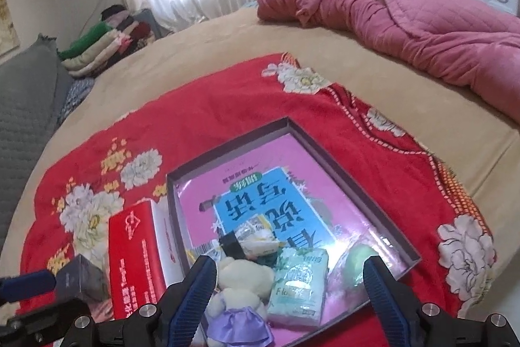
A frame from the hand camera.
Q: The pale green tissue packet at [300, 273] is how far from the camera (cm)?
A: about 23.6 cm
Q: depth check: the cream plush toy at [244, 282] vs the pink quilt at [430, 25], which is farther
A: the pink quilt
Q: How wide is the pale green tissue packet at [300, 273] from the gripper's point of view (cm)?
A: about 5.0 cm
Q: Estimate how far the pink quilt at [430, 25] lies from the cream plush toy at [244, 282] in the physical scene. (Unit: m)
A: about 0.714 m
